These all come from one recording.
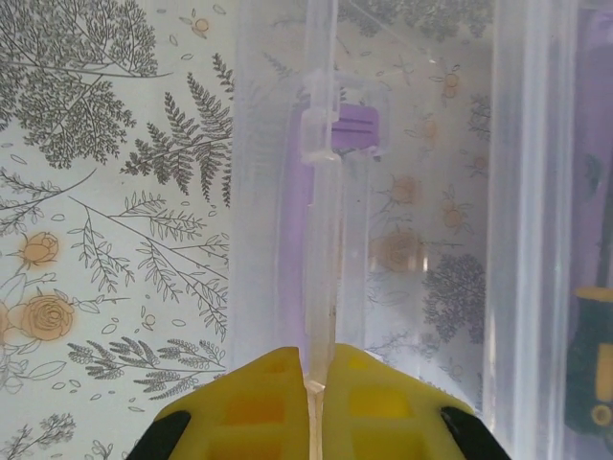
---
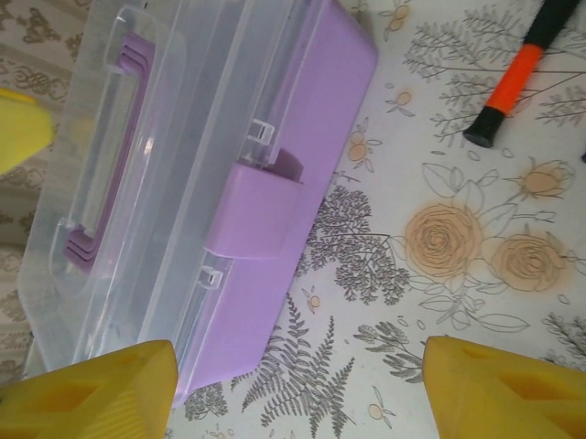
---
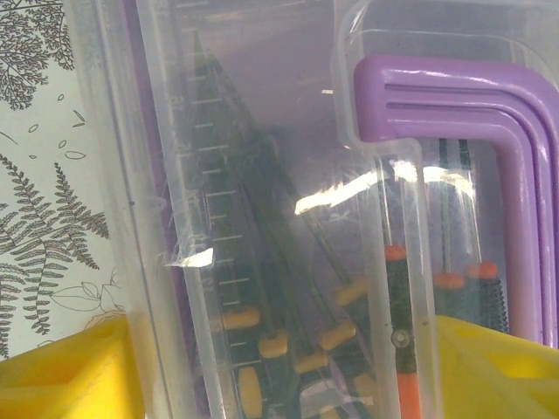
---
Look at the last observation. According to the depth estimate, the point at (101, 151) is 7.2 inches from the camera.
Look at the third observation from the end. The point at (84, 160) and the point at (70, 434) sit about 6.3 inches from each other.
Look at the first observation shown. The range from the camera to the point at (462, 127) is 9.7 inches.
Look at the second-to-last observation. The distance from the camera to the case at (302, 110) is 7.6 inches.
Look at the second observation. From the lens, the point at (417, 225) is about 7.9 inches away.
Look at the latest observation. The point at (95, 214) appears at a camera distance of 7.3 inches.
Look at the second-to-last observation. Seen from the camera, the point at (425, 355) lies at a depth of 3.7 inches.
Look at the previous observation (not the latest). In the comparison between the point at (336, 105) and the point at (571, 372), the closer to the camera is the point at (571, 372).
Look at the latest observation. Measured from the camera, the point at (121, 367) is 3.1 inches away.
